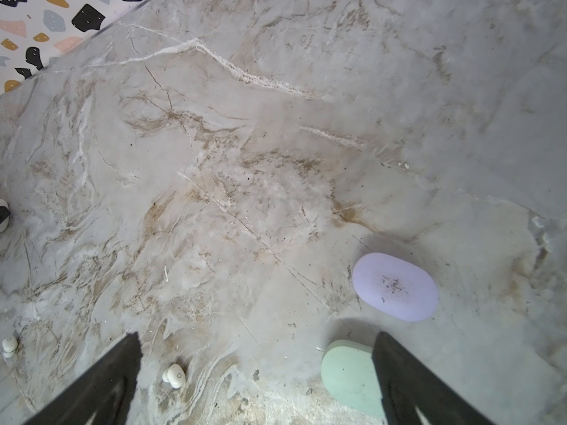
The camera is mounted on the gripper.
[request] Who's farther from the camera here, pixel (295, 91) or the mint case located at (349, 375)? Answer in a sentence.
[reply] Pixel (295, 91) is more distant.
[request] distance from camera to pixel (28, 29), in centimetres? Tell me briefly.
[reply] About 37.2 cm from the camera.
[request] Is the gap between the camera and the lavender case located at (395, 285) smaller than 10 cm? True or false?
[reply] False.
